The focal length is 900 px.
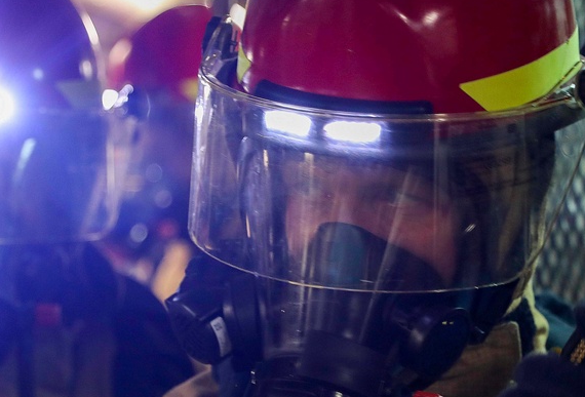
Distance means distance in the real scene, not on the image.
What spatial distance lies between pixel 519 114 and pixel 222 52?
0.45 metres

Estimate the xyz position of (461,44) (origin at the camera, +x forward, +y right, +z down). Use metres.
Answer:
(1.13, 0.21, -0.19)

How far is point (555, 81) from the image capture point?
3.91ft

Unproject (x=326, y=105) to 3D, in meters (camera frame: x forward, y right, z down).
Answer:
(1.11, 0.04, -0.11)

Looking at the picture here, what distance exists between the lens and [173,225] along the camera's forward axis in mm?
3718

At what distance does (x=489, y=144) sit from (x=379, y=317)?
259mm

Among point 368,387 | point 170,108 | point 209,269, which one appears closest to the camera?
point 368,387

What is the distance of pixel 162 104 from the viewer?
2694mm

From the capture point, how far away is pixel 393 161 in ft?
3.61

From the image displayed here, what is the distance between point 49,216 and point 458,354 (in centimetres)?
121

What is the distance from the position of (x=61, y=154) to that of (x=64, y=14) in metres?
0.37

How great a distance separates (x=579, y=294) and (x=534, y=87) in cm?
74

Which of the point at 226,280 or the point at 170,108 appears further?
the point at 170,108

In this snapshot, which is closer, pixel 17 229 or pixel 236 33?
pixel 236 33

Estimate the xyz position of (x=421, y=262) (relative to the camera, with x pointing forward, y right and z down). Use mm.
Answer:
(1143, 162, 80)

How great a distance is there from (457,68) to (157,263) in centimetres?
301

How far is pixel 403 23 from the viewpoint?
1.12 m

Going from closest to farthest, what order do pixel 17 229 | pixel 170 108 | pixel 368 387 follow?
1. pixel 368 387
2. pixel 17 229
3. pixel 170 108

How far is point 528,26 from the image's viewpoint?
116cm

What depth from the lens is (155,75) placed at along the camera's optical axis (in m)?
2.57

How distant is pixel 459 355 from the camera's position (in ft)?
3.89

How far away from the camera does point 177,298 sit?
1.30m

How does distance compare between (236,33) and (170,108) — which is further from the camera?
(170,108)
